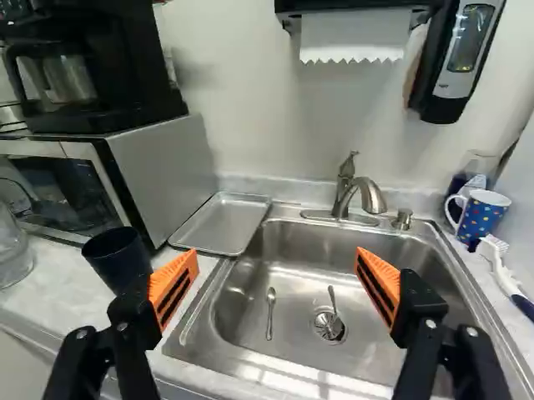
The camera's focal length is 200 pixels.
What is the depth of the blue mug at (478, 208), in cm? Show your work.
True size ≈ 11.8 cm
Edges: (470, 191), (490, 232)
Apparent size = √((490 - 470)² + (232 - 191)²) = 46 px
Depth = focal length · true size / apparent size = 200 · 11.8 / 46 = 51.3 cm
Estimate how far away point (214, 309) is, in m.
0.423
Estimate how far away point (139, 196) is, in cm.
45.9
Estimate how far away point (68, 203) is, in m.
0.469
